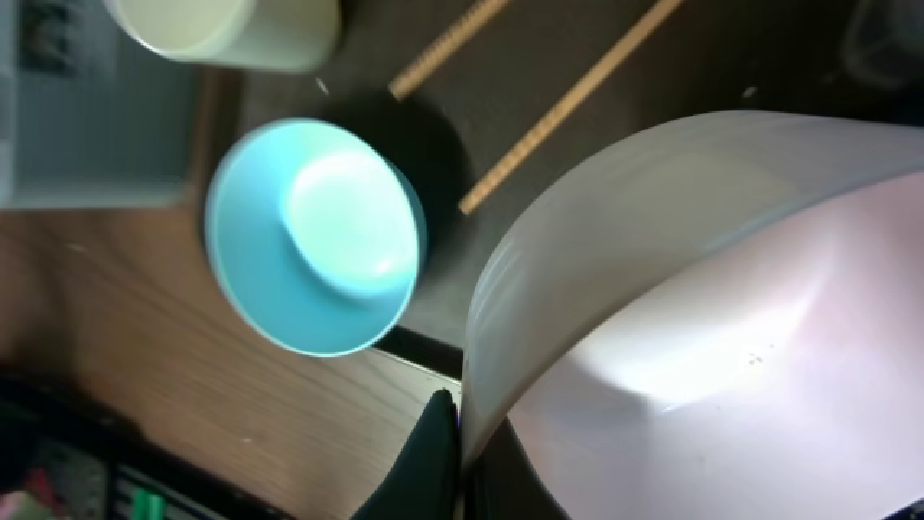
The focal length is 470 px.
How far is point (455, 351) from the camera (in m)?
0.27
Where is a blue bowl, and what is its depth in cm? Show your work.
Pixel: (315, 228)
Endpoints: (244, 318), (380, 156)
Size in pixels = √((380 - 244)² + (318 - 156)²) = 212 px
True size ≈ 11.5 cm
Distance from the camera = focal length × true size / size in pixels = 470 × 11.5 / 212 = 25.5 cm
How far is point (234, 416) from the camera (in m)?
0.33
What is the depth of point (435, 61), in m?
0.24
